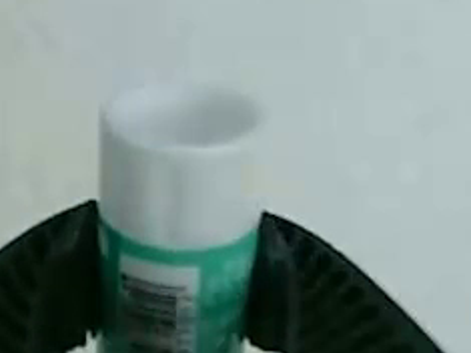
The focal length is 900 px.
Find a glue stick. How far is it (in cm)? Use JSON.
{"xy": [179, 191], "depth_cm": 11.7}
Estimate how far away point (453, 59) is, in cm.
35.2
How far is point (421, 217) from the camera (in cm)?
33.6
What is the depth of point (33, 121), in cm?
32.1
